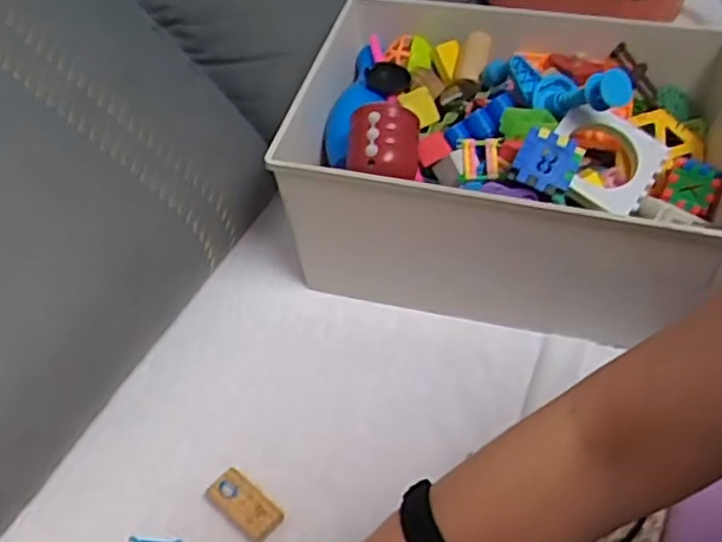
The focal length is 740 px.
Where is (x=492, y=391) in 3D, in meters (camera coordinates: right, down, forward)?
(0.116, 0.106, 0.660)

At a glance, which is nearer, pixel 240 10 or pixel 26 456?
pixel 26 456

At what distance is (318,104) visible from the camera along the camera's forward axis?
80.6 centimetres

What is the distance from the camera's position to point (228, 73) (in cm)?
84.9

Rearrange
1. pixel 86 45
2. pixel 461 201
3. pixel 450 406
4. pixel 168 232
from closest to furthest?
1. pixel 461 201
2. pixel 450 406
3. pixel 168 232
4. pixel 86 45

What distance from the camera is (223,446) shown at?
62.6cm

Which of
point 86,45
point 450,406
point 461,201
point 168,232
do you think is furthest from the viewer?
point 86,45

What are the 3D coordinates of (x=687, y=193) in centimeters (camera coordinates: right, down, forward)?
(28.4, -6.8, 64.1)

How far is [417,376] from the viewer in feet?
2.233

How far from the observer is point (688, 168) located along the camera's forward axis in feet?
2.093

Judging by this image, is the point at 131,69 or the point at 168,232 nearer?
the point at 168,232

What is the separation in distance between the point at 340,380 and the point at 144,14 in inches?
18.73

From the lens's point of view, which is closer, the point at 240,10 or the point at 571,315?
the point at 571,315

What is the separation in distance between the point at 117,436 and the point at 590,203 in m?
0.453

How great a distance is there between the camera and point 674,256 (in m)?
0.573

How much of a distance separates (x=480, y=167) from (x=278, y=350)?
0.252 m

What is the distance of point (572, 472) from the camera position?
38.8 cm

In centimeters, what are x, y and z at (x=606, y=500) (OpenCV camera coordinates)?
(12.6, 11.8, 38.5)

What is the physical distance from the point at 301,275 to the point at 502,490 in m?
0.388

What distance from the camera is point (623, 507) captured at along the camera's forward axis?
38.8 cm

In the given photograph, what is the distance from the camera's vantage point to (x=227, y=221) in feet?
2.377

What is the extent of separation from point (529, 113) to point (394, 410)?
0.954ft

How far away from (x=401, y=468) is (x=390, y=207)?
21.6 centimetres
